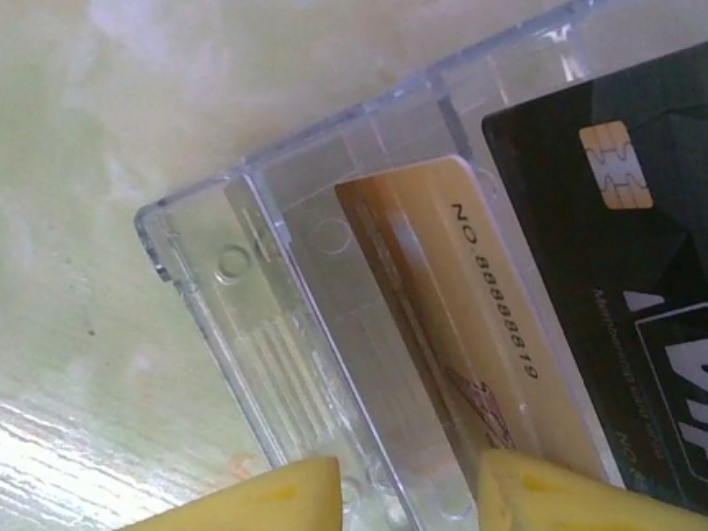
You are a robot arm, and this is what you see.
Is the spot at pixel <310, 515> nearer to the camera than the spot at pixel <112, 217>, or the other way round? The spot at pixel <310, 515>.
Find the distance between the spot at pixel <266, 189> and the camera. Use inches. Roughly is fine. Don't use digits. Six inches.
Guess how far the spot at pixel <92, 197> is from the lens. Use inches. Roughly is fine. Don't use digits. Six inches.
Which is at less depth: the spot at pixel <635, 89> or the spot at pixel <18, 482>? The spot at pixel <635, 89>.
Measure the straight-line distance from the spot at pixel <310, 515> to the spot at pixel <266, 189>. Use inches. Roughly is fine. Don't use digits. Three inches.
